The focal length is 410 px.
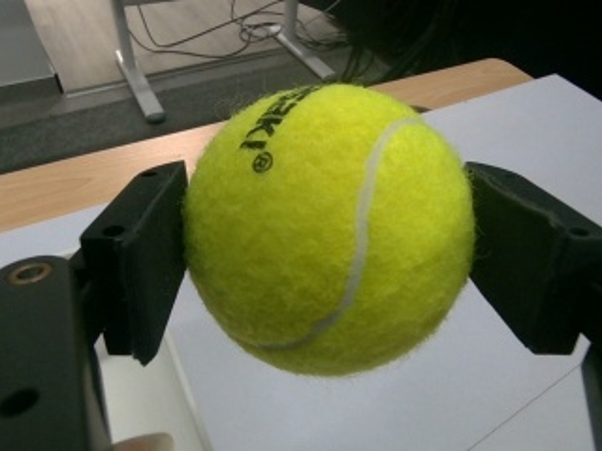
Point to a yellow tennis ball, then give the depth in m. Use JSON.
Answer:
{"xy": [330, 226], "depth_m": 0.078}

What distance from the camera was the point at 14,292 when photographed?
0.067 meters

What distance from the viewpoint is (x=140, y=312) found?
3.12 inches

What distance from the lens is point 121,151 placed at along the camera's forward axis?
43.3cm

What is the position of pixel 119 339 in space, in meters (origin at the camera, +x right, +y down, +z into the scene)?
(-0.037, 0.023, 0.082)

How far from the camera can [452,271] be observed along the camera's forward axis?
3.50 inches

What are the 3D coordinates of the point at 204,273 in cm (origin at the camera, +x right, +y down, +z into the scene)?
(-2.3, 1.1, 9.4)

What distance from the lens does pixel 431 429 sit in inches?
10.14

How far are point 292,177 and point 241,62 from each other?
6.515 feet

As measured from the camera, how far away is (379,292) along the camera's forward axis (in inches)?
3.18

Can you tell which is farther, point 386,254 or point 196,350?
point 196,350

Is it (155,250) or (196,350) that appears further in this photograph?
(196,350)

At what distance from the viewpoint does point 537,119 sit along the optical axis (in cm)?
52.5

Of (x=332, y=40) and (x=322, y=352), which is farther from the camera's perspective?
(x=332, y=40)

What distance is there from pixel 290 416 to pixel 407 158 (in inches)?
8.62

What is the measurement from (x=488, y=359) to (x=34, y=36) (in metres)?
1.753

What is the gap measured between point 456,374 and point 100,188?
1.156 ft

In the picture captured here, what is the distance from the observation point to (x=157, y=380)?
0.851 ft
